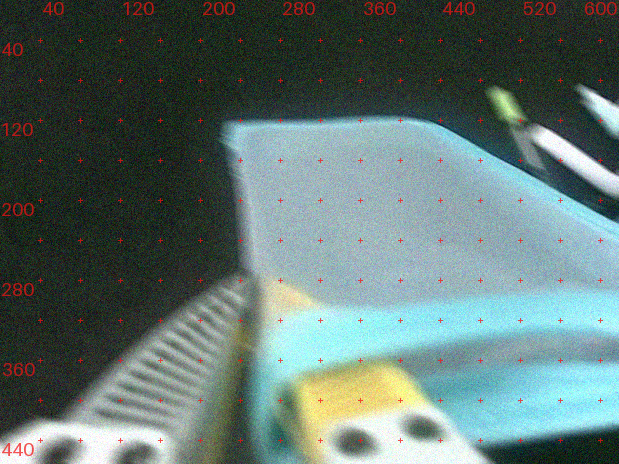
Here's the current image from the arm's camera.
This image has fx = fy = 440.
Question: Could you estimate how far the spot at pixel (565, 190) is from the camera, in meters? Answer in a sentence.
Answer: It's about 0.280 m away.

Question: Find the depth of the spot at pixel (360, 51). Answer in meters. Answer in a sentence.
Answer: Its depth is about 0.327 m.

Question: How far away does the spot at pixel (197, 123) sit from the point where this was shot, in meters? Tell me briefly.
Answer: About 0.302 m.

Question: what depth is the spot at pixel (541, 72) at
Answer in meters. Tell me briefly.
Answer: Maybe 0.319 m.

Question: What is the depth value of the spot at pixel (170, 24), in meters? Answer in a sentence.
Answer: Its depth is about 0.336 m.

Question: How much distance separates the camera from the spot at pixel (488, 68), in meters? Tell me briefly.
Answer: 0.320 m, roughly.

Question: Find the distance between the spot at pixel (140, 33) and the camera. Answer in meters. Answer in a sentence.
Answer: It's about 0.333 m away.

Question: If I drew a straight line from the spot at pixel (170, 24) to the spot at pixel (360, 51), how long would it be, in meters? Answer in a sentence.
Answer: I get 0.145 m.

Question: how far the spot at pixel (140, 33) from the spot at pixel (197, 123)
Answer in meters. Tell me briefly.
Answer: About 0.095 m, straight-line.

